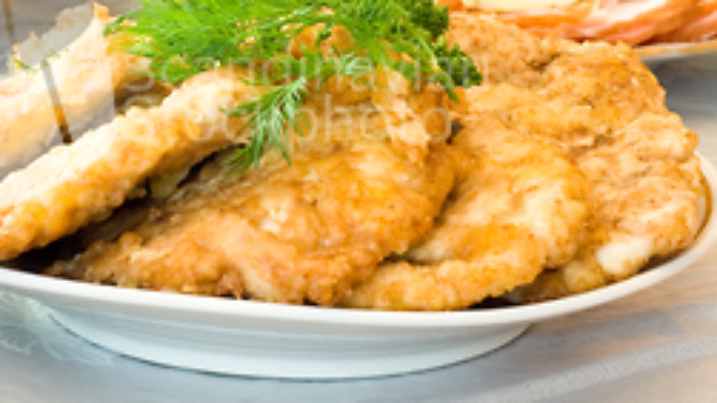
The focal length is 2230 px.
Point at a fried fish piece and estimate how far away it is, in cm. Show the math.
Position in the image: (284, 218)
Endpoints: (52, 272), (452, 170)
Span in pixels = sqrt((452 - 52)**2 + (272 - 170)**2) = 413 px
Actual span ~ 11.3 cm
Distance from the camera = focal length * actual span / span in pixels = 2230 * 11.3 / 413 = 61.0 cm
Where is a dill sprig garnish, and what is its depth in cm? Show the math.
Position in the image: (295, 30)
Endpoints: (109, 30), (447, 27)
Span in pixels = sqrt((447 - 109)**2 + (30 - 27)**2) = 338 px
Actual span ~ 9.6 cm
Distance from the camera = focal length * actual span / span in pixels = 2230 * 9.6 / 338 = 63.3 cm
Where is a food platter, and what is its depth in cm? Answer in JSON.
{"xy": [289, 324], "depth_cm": 59.5}
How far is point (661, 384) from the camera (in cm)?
63.8
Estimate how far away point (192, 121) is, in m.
0.61
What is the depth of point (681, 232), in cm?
62.0
